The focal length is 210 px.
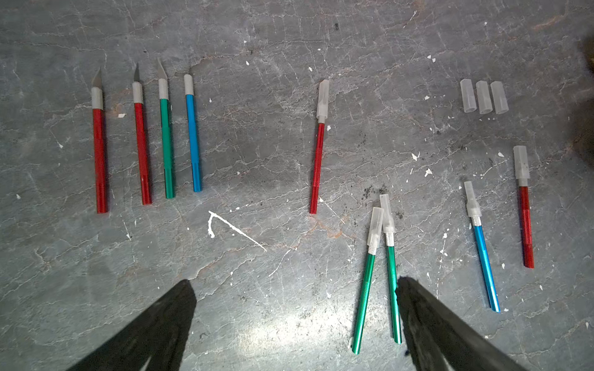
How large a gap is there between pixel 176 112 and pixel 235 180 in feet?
0.296

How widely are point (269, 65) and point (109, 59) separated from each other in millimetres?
162

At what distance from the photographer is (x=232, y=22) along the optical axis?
0.237 meters

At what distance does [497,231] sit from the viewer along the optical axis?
26.0 cm

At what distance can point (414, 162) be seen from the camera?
25.3 cm

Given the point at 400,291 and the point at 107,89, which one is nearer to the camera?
the point at 400,291

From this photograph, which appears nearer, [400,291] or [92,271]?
[400,291]

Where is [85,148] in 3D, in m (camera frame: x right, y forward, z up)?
(-0.203, 0.200, 0.026)

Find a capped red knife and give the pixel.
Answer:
(318, 161)

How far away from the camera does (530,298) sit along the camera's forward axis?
256 mm

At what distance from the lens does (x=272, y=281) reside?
212 mm

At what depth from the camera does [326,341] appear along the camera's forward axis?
8.41 inches

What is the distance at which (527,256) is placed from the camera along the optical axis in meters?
0.257

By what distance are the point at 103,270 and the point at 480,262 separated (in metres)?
0.404

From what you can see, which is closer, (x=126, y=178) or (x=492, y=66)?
(x=126, y=178)

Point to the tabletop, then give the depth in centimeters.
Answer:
[257, 321], 20.6 centimeters

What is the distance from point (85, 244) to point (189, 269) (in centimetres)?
9.4

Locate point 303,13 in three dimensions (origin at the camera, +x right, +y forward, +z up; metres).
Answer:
(0.009, 0.252, 0.186)

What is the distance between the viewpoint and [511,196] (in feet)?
0.882
